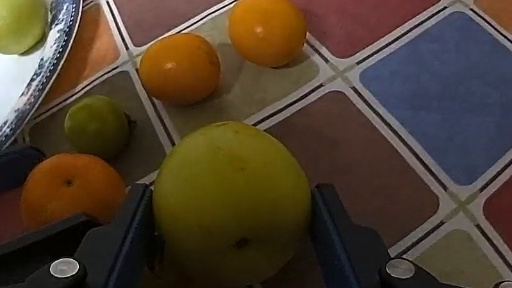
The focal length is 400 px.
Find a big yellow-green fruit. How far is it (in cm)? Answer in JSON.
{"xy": [232, 203], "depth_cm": 9.9}
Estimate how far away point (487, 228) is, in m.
0.110
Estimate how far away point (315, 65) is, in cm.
17.3
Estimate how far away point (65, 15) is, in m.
0.234
